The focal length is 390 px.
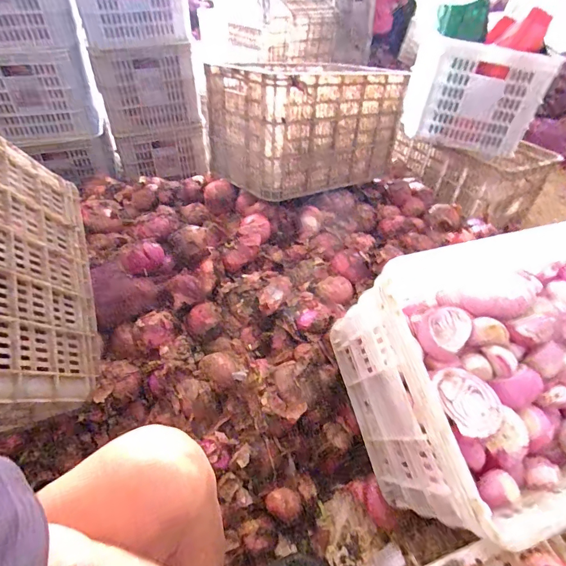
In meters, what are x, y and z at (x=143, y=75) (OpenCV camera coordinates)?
(-0.502, -0.744, 1.409)

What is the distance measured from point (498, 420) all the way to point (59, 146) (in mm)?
1570

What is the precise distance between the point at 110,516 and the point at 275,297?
0.58 meters

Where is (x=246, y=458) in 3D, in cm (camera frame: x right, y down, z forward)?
(-6.6, 31.4, 70.2)

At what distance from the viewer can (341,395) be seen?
0.77 metres

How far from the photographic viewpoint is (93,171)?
5.027ft

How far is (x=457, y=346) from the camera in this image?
23.13 inches

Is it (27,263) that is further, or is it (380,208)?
(380,208)

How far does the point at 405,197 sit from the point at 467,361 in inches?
29.64

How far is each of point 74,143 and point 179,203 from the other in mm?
544

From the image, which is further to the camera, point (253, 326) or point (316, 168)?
point (316, 168)

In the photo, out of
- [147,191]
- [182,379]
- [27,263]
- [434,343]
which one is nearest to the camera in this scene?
[434,343]

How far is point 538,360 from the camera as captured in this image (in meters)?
0.59

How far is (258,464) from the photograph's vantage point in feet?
2.30

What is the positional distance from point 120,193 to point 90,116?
0.40 meters

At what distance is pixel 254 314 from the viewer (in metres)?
0.86

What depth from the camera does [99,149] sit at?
1.46 meters

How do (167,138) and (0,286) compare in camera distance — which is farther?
(167,138)

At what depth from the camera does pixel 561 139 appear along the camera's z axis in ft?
7.21

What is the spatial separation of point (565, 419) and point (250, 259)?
66.8 centimetres

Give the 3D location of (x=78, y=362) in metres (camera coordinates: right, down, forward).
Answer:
(-0.379, 0.147, 0.727)

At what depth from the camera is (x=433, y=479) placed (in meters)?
0.52

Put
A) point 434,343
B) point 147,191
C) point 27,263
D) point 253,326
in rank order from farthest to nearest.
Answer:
point 147,191 > point 253,326 > point 27,263 > point 434,343
